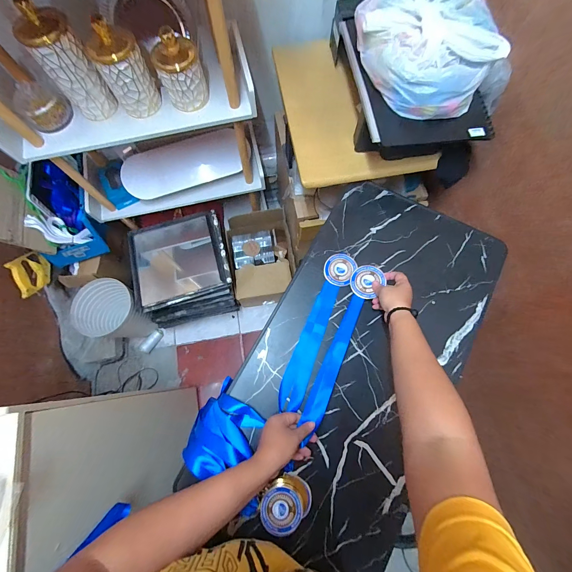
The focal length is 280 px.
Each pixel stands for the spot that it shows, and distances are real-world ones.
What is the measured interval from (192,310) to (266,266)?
0.368m

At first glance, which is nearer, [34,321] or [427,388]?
[427,388]

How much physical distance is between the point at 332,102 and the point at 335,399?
726 mm

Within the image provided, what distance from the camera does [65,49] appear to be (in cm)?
61.4

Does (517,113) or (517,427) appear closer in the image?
(517,113)

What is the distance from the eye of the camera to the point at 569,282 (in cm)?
55.8

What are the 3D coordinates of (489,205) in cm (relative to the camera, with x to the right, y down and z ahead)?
(47.9, -18.9, 66.6)

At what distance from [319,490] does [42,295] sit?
1265 mm

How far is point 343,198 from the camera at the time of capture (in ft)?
2.273

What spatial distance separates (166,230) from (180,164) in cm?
29.2

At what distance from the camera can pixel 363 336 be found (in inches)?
23.76

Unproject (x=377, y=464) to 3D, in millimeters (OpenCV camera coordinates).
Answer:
(174, 338, 538)

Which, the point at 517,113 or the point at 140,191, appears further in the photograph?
the point at 140,191

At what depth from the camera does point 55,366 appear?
1.096 m

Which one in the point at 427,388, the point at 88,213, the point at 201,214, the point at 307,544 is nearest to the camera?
the point at 427,388

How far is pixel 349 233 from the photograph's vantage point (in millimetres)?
665

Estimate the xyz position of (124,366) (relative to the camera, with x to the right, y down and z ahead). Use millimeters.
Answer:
(-742, 367, 1300)

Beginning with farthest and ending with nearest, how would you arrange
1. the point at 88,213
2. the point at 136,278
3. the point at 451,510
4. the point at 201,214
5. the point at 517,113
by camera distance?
1. the point at 201,214
2. the point at 136,278
3. the point at 88,213
4. the point at 517,113
5. the point at 451,510

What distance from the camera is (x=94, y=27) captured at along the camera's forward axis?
0.594m

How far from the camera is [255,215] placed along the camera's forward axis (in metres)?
1.245

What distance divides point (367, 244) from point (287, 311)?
242mm

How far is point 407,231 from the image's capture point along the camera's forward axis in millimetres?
662

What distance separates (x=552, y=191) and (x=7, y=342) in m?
1.555
